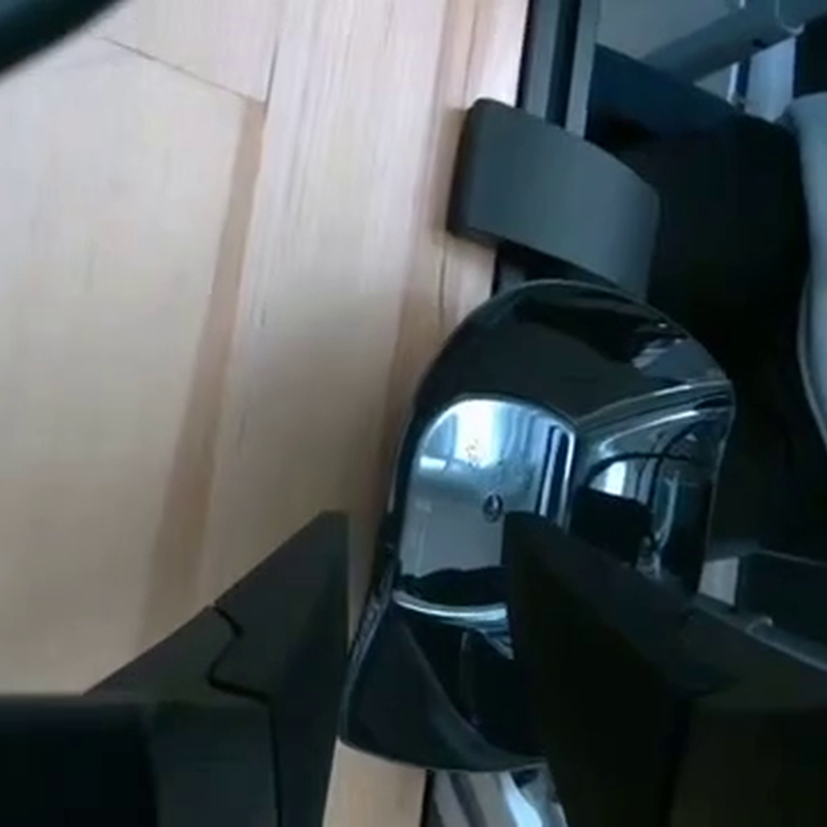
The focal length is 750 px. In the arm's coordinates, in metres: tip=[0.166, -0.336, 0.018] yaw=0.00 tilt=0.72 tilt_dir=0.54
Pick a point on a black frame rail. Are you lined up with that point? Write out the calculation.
Black frame rail: pixel (552, 56)
Going straight down, the gripper lands at: (414, 546)
Offset right in the image: about 0.055 m
Offset up in the image: about 0.097 m
Image right, in the arm's axes = (cos(yaw), sin(yaw)) = (cos(0.00), sin(0.00)) = (1.000, 0.000)
Image up, in the arm's axes = (-sin(yaw), cos(yaw)) = (0.000, 1.000)
Move = offset right * image right + offset up * image up = 0.055 * (1.000, 0.000) + 0.097 * (0.000, 1.000) = (0.055, 0.097) m
Goal = tip + move = (0.166, -0.336) + (0.055, 0.097) = (0.221, -0.239) m
Length of the move = sqrt(0.055^2 + 0.097^2) = 0.112 m
Lined up (within 0.02 m)? 0.112 >= 0.02, so no
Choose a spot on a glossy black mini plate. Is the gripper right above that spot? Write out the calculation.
Glossy black mini plate: pixel (543, 469)
Going straight down, the gripper lands at: (414, 546)
Offset right in the image: about 0.023 m
Offset up in the image: about 0.011 m
Image right, in the arm's axes = (cos(yaw), sin(yaw)) = (cos(0.00), sin(0.00)) = (1.000, 0.000)
Image up, in the arm's axes = (-sin(yaw), cos(yaw)) = (0.000, 1.000)
Move = offset right * image right + offset up * image up = 0.023 * (1.000, 0.000) + 0.011 * (0.000, 1.000) = (0.023, 0.011) m
Goal = tip + move = (0.166, -0.336) + (0.023, 0.011) = (0.189, -0.325) m
Length of the move = sqrt(0.023^2 + 0.011^2) = 0.025 m
Lined up (within 0.02 m)? 0.025 >= 0.02, so no
